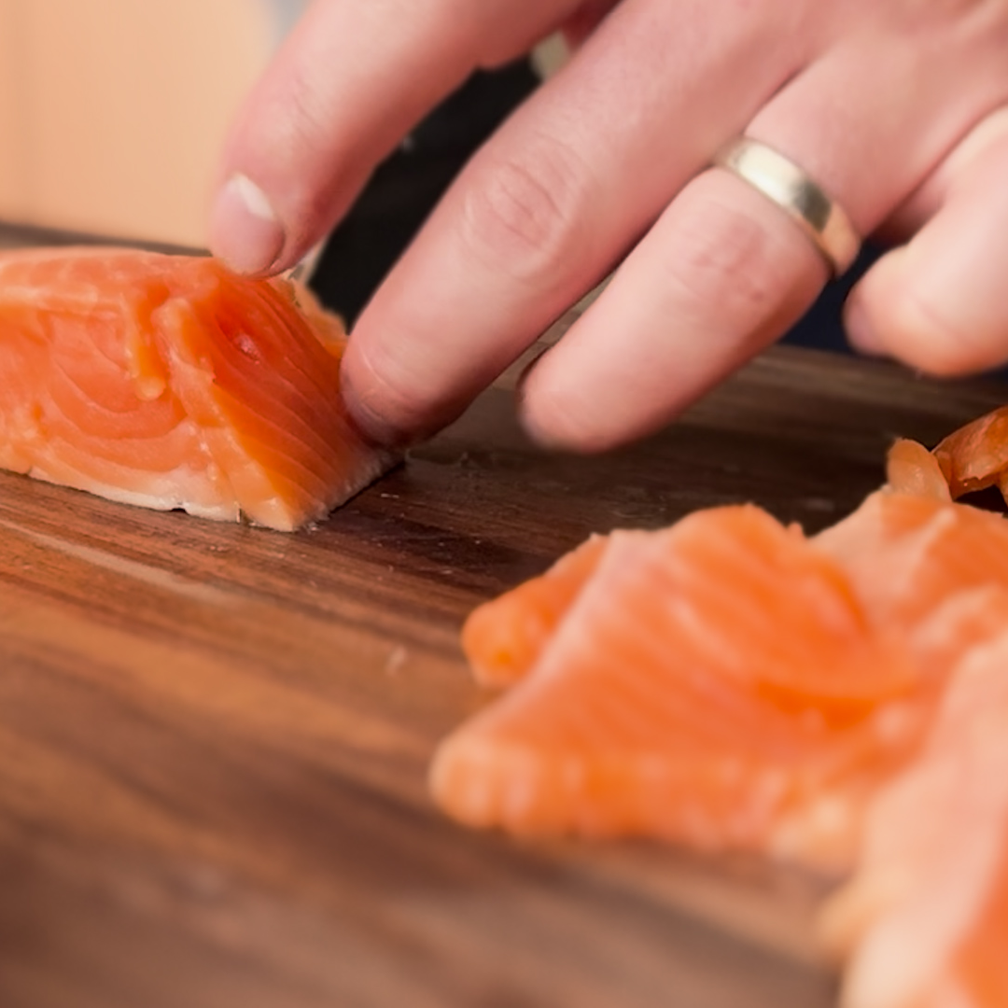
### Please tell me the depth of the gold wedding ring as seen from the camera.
0.288 metres

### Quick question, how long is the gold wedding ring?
0.022 metres

